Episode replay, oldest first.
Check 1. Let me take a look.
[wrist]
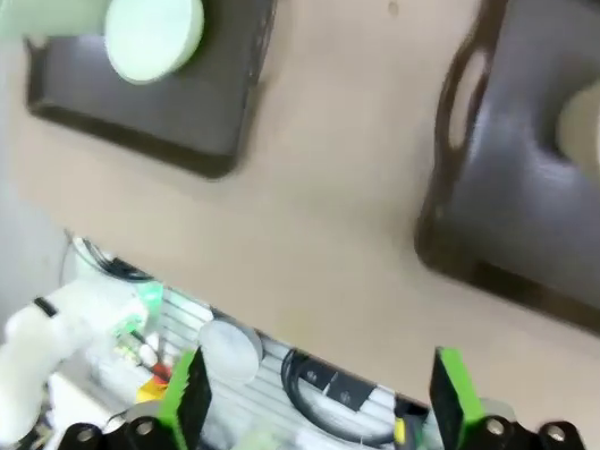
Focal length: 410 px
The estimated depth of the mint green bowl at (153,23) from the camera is 0.347 m.
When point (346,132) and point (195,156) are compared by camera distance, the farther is point (195,156).
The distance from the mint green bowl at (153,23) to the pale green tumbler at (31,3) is 0.135 m.
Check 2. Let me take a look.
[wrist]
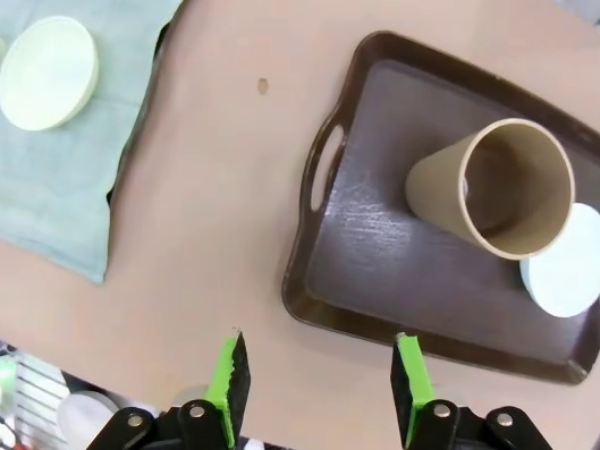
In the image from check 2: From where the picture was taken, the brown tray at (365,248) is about 0.394 m away.
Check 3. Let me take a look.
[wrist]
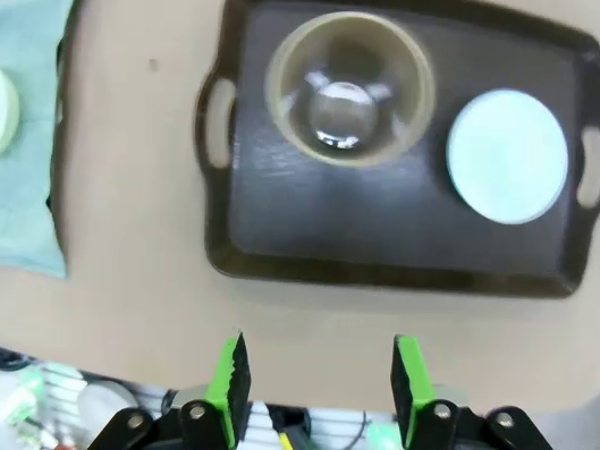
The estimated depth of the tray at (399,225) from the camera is 0.389 m.
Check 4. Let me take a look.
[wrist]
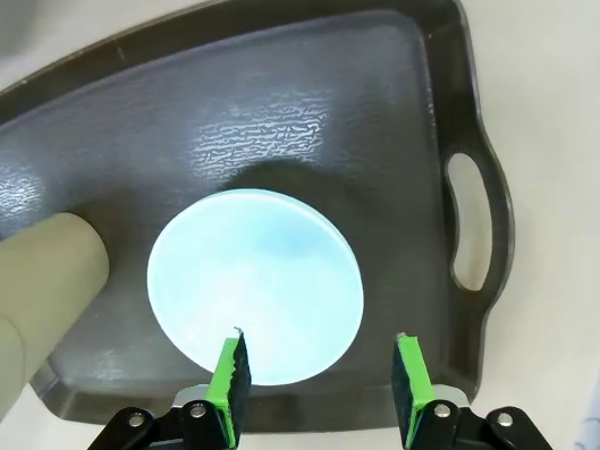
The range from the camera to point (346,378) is 0.289 m.
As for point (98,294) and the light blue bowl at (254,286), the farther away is point (98,294).
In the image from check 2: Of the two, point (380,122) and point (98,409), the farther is point (98,409).
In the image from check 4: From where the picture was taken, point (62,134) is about 0.244 m away.
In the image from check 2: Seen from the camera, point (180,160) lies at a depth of 0.386 m.
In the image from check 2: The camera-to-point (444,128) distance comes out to 0.386 m.
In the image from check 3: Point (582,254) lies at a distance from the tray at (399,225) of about 0.204 m.
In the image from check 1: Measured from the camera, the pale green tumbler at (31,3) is 0.305 m away.
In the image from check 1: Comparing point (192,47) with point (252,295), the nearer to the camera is point (192,47).
